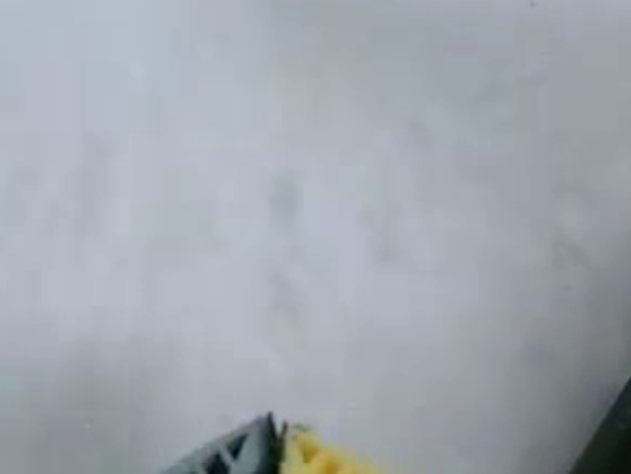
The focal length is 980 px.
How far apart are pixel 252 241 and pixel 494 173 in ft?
0.17

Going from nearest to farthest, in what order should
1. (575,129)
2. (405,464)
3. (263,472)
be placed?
(263,472) < (405,464) < (575,129)

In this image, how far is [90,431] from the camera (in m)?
0.18

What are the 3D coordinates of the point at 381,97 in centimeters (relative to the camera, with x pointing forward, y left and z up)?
(21.2, -1.4, 3.0)

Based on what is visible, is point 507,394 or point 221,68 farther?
point 221,68

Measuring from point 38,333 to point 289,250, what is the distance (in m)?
0.05

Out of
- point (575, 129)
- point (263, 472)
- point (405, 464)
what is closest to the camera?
point (263, 472)

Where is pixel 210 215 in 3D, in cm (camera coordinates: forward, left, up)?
(20.0, 2.1, 0.4)

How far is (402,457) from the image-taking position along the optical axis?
17.8 centimetres

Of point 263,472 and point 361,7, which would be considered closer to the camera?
point 263,472

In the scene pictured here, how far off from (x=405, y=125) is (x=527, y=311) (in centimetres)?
4.8

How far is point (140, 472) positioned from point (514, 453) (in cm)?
6.7

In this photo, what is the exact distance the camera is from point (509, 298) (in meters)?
0.19

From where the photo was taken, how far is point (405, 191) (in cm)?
20.2

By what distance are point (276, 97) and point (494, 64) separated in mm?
49

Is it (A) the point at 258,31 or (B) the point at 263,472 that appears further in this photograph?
(A) the point at 258,31

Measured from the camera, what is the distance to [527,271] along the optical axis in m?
0.19

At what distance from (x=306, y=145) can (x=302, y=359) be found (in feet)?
0.15

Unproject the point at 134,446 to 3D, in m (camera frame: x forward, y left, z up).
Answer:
(0.180, 0.033, -0.038)

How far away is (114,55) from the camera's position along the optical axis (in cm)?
21.7

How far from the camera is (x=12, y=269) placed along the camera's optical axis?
0.20 meters

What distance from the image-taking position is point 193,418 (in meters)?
0.18

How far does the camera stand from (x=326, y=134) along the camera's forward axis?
0.21m
